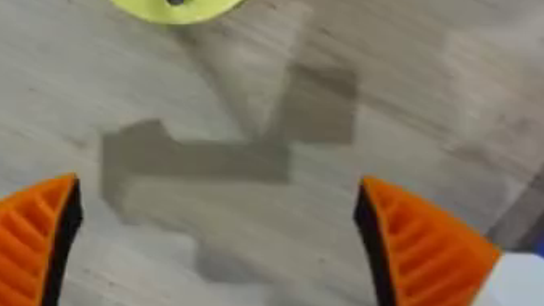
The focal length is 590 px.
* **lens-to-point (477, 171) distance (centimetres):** 27.9
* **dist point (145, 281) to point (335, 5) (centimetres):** 16.3
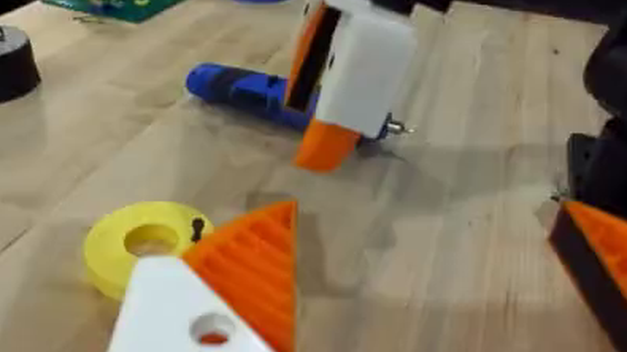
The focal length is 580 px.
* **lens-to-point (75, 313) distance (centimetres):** 35.1
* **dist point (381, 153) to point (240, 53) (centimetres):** 25.7
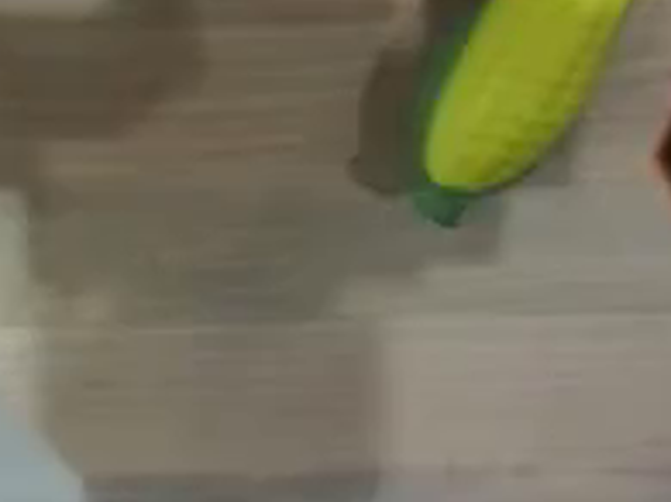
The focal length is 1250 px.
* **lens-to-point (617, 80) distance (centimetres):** 36.0
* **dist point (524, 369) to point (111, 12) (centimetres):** 15.1
